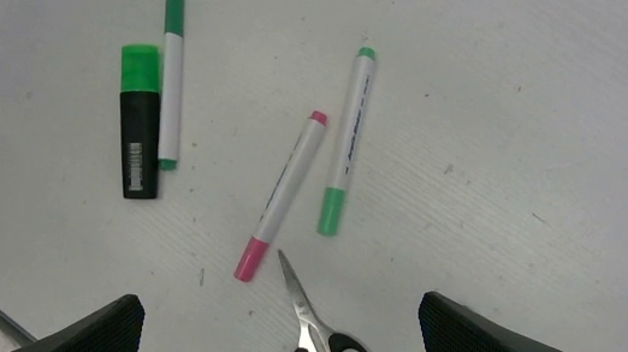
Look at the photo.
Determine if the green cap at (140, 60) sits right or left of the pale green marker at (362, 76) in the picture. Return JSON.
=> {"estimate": "left"}
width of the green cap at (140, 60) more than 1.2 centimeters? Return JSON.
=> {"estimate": true}
